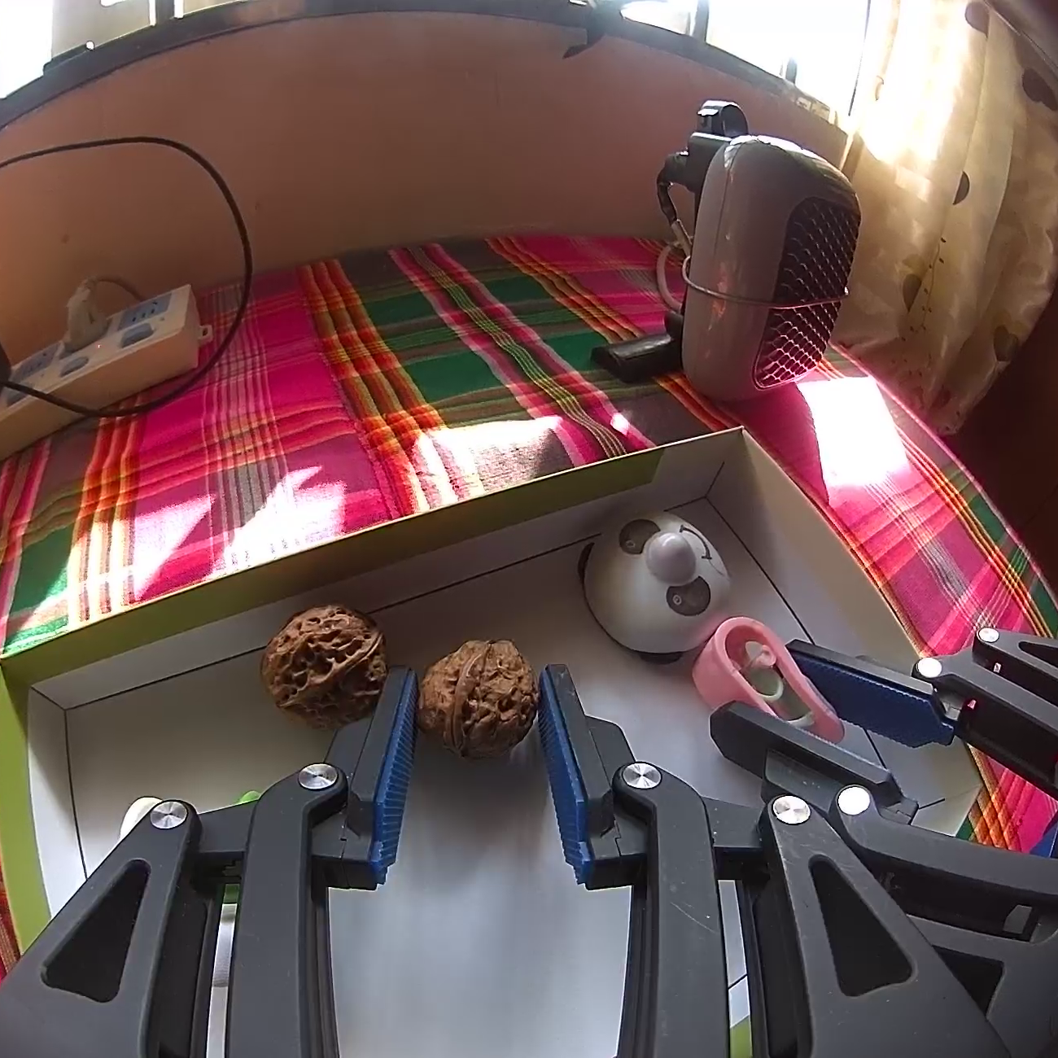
**From this camera angle, which side of the cream power strip should you search to find the walnut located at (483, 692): left or right?**
Right.

**After a horizontal flip of the image, would the walnut sit on the left side of the cream power strip?**
Yes.

**Scanning the photo from top to bottom, which of the walnut or the cream power strip would you reach last?**
The walnut.

